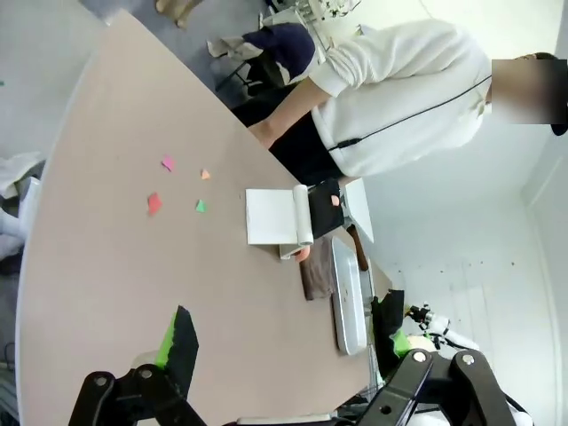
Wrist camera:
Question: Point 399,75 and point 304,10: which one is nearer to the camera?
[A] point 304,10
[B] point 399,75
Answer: B

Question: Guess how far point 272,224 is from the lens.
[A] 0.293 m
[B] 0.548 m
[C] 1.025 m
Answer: B

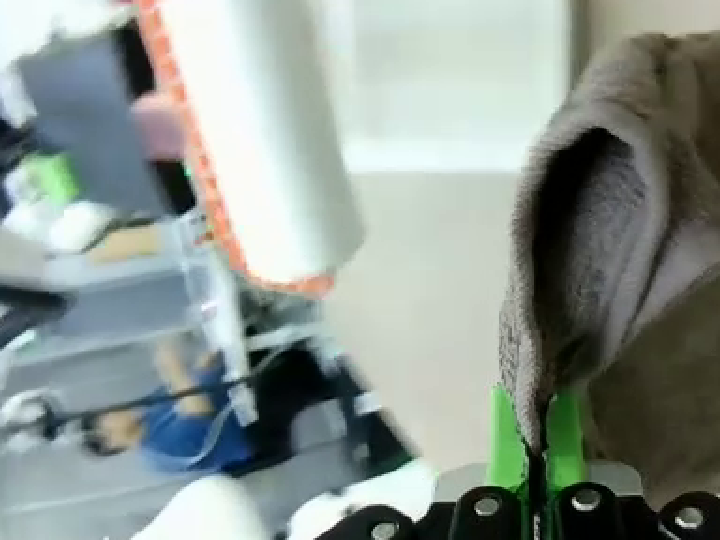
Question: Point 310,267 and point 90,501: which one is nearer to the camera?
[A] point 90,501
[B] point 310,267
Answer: B

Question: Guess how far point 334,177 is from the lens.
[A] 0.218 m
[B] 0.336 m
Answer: A

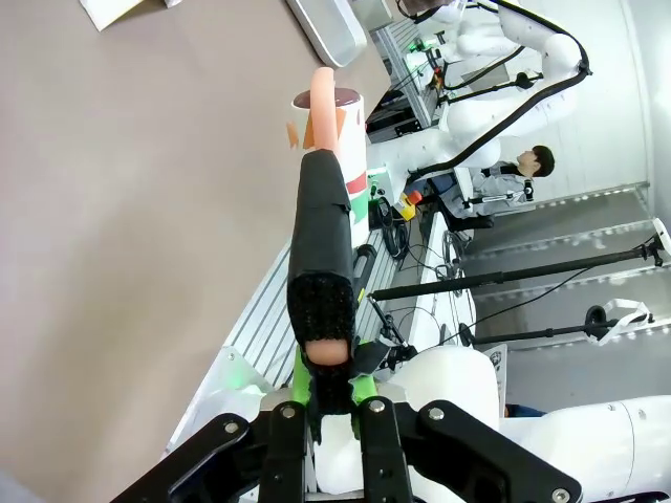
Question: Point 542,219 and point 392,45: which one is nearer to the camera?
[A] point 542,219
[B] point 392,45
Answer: B

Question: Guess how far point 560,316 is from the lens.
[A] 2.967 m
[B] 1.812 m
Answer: A

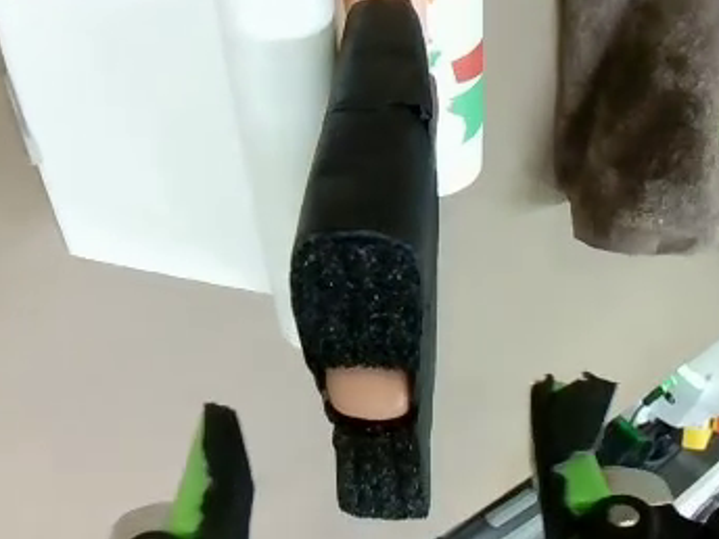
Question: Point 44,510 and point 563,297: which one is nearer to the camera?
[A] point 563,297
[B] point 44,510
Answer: B

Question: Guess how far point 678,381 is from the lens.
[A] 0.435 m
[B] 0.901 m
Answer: B

